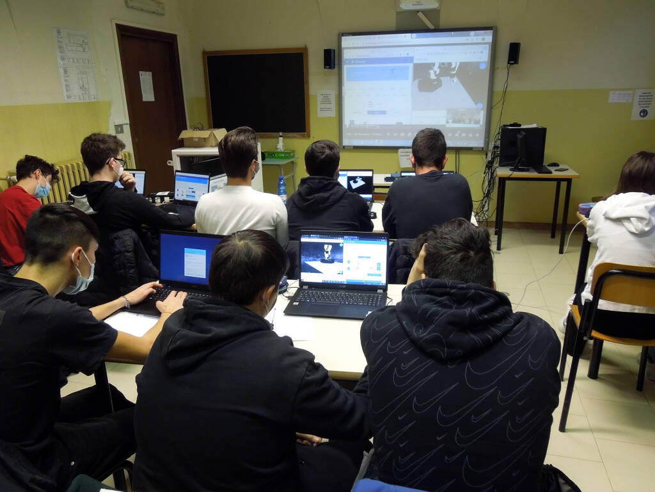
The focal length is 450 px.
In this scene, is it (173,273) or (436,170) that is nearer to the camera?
(173,273)

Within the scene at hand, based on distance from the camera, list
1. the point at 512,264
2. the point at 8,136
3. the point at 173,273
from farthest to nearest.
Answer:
the point at 512,264 > the point at 8,136 > the point at 173,273

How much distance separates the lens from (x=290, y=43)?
552 cm

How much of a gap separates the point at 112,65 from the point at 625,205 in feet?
15.0

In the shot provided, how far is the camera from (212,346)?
105 cm

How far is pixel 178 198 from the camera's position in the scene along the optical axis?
397 cm

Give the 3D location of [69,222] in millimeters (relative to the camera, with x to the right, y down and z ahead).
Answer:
(-891, -81, 1565)

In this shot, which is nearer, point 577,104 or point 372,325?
point 372,325

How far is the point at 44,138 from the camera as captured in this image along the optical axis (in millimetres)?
3805

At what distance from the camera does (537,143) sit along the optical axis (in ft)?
15.1

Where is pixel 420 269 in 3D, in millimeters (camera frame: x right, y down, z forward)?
(337, 85, 1641)

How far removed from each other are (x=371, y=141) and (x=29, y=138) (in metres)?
3.56

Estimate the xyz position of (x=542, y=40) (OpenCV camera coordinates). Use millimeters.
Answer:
(2323, -2219, 4906)

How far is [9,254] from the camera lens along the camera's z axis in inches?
116

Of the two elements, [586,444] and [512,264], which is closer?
[586,444]

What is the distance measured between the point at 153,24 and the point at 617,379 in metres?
5.46

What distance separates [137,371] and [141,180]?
71.3 inches

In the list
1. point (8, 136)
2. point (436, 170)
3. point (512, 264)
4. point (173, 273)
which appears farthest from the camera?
point (512, 264)

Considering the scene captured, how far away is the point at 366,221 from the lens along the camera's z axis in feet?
8.68

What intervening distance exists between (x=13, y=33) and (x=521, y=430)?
168 inches

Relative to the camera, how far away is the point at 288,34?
5.49 meters

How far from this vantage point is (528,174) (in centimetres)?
451

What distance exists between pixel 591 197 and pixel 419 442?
515 centimetres
